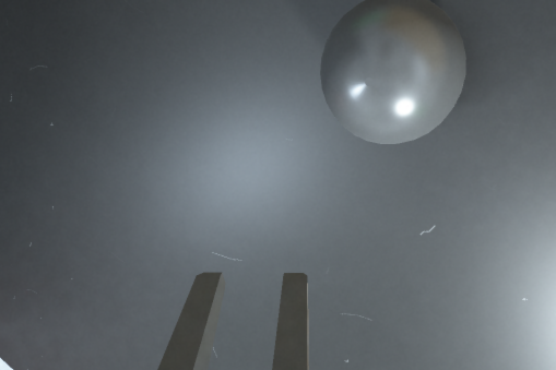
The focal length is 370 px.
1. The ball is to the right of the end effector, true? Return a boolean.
true
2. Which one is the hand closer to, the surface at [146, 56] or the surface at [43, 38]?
the surface at [146, 56]
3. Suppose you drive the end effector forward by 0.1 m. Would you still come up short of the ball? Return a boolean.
false
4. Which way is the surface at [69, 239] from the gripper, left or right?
left
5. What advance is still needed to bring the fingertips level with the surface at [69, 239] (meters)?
0.220 m
